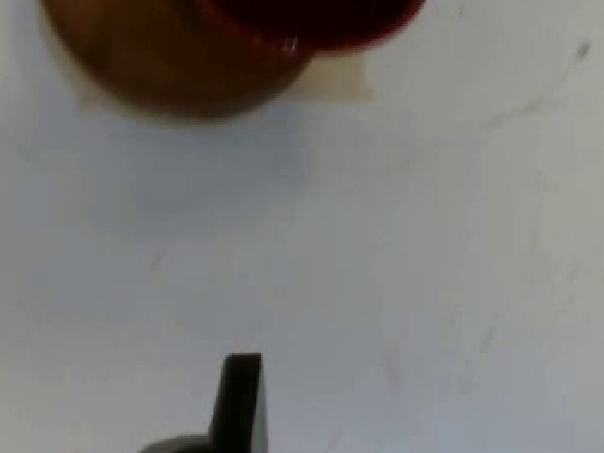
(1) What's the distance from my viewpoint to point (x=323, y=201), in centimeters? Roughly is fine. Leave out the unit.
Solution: 48
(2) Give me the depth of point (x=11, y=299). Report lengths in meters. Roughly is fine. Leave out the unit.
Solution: 0.46
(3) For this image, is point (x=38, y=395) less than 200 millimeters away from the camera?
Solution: No.
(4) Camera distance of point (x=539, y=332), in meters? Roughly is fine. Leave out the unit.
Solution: 0.46
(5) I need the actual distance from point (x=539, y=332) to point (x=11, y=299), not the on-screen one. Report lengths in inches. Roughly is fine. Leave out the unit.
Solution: 9
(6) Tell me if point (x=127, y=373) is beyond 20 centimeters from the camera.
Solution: Yes.
